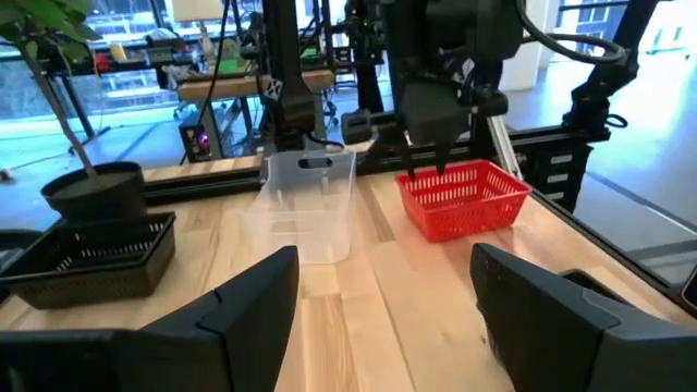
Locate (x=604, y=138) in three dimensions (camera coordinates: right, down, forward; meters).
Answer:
(0.523, -0.126, 0.722)

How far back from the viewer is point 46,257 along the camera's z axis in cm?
43.1

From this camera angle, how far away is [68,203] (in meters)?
0.450

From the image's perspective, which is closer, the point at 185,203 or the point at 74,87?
the point at 185,203

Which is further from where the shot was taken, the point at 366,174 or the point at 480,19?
the point at 366,174

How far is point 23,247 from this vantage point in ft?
1.594

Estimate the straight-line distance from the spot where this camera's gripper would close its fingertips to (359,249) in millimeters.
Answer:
356

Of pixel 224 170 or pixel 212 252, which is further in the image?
pixel 224 170

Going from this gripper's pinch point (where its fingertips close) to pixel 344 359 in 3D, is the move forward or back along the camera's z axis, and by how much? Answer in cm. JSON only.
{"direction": "forward", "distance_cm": 21.0}

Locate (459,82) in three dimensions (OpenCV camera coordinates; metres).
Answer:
(0.103, -0.113, 0.339)

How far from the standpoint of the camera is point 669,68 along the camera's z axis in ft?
16.248

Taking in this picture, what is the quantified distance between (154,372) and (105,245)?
1.768 ft

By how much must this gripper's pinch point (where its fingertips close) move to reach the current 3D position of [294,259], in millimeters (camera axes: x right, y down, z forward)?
(-26, -3, -12)

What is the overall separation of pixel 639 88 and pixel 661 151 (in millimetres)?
2132

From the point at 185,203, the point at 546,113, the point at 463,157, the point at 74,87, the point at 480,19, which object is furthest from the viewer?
the point at 74,87

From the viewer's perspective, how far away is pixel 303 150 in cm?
59.0

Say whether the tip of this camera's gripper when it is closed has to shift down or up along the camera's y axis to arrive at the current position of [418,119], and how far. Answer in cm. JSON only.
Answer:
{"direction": "up", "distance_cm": 9.4}

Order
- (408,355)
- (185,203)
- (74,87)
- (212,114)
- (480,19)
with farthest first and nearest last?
(74,87)
(212,114)
(185,203)
(408,355)
(480,19)

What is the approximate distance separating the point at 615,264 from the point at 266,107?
1.740 feet

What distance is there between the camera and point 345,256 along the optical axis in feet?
1.470

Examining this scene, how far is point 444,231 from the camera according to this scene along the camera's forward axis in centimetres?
45.7

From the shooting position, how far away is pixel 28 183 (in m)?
2.890

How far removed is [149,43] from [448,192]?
3858 millimetres

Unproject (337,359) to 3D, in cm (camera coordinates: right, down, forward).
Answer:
(-1.4, 14.6, 32.0)

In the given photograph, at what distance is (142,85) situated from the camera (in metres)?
3.799

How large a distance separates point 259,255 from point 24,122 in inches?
197.34

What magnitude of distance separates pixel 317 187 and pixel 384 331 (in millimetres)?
323
